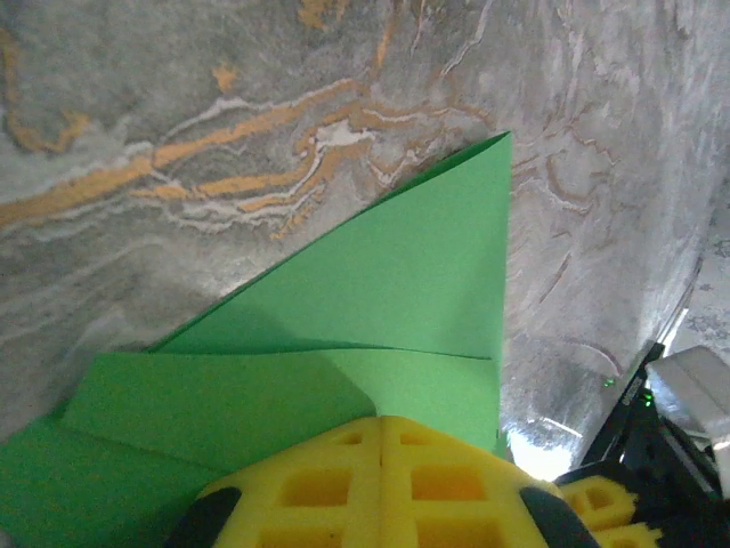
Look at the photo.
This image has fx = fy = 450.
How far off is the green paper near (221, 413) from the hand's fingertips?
39 millimeters.
